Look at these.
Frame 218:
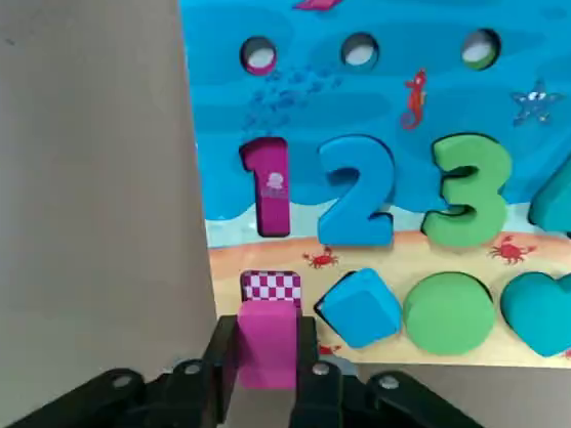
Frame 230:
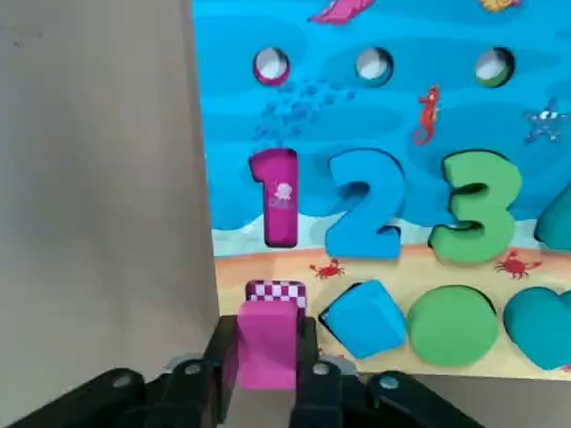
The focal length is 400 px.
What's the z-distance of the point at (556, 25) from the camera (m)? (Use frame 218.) 0.109
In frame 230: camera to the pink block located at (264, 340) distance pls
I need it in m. 0.144
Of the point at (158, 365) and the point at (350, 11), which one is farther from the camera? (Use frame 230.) point at (158, 365)
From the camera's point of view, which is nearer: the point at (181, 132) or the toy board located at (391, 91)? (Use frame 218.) toy board located at (391, 91)
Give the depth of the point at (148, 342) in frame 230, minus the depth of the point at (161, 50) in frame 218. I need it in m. 0.045
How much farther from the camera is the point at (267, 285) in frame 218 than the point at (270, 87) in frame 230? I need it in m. 0.022
